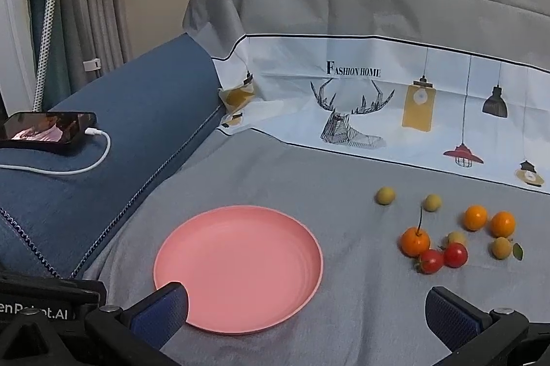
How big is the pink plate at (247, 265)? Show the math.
Real span ≈ 20.0 cm
Edge pixels: (153, 269), (322, 269)
Span in pixels = 322 - 153 = 169 px
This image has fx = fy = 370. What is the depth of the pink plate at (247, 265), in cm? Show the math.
Distance from the camera = focal length × real span / span in pixels = 370 × 20.0 / 169 = 43.8 cm
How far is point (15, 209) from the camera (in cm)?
29.8
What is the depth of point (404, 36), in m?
0.68
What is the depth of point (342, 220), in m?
0.52
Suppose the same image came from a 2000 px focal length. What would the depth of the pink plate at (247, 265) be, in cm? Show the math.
Distance from the camera = focal length × real span / span in pixels = 2000 × 20.0 / 169 = 236.7 cm
